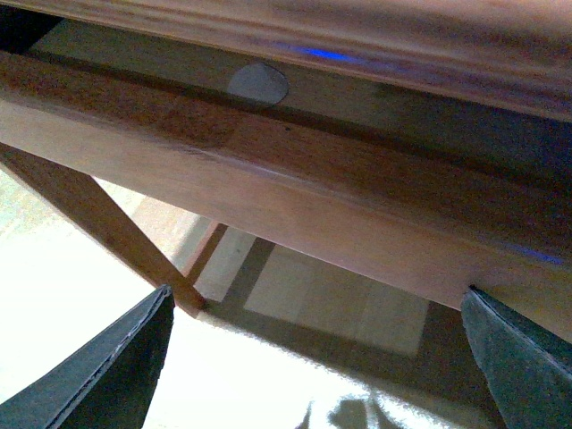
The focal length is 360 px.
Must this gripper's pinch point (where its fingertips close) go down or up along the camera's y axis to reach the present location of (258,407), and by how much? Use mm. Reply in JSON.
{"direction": "down", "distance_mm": 314}

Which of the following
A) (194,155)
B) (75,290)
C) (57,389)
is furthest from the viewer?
(75,290)

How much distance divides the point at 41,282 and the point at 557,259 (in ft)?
3.169

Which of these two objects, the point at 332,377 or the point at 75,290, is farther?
the point at 75,290

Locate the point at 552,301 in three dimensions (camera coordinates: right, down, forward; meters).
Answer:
(0.069, 0.022, 0.092)

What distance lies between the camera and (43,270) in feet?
2.701

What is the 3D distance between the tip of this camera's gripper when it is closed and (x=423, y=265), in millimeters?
33

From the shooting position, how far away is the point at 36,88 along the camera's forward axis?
0.130m

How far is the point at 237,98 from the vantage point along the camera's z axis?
0.122 m

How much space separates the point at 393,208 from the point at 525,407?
0.173 ft

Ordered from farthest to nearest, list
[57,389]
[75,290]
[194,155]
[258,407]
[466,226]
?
1. [75,290]
2. [258,407]
3. [194,155]
4. [466,226]
5. [57,389]

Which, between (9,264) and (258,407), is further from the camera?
(9,264)

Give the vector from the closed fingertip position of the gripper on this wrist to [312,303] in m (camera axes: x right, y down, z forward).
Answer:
(0.045, 0.148, 0.617)

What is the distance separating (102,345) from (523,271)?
0.324ft

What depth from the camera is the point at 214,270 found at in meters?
0.772

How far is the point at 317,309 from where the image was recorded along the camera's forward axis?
709mm

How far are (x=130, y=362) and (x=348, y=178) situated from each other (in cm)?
6.8

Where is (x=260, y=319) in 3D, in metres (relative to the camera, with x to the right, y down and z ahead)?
(-0.051, 0.201, 0.712)

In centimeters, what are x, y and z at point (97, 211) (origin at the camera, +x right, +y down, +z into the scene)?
(-22.2, -0.9, 41.8)

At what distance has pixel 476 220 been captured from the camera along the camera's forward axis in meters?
0.086

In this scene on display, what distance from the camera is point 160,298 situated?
0.091 meters

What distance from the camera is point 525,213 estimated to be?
0.087 metres

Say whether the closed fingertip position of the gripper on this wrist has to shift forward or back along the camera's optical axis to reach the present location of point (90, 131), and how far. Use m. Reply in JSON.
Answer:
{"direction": "forward", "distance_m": 0.023}

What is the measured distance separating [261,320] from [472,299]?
0.649 meters

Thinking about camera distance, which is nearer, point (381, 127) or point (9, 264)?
point (381, 127)

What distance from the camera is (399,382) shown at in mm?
629

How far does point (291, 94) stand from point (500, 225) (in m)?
0.078
